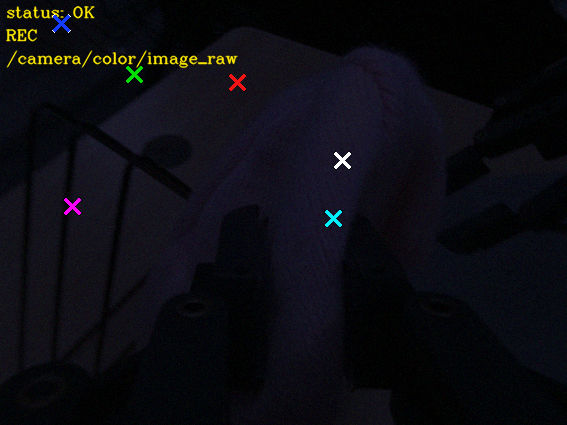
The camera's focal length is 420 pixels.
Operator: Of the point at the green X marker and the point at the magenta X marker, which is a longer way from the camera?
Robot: point at the green X marker
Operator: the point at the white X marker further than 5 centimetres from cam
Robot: yep
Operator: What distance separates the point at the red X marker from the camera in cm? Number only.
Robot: 48.8
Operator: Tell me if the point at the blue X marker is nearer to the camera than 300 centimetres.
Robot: yep
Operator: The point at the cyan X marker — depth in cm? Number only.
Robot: 9.0
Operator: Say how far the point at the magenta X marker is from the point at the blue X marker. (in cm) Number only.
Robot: 142.8
